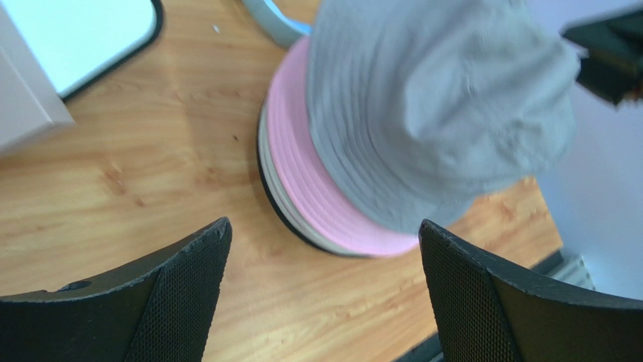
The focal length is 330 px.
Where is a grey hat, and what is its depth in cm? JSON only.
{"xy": [440, 79], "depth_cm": 22.1}
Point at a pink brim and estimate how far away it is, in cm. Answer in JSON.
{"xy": [322, 204], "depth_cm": 29.5}
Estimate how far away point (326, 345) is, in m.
0.371
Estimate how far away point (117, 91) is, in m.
0.337
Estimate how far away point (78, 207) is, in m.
0.292
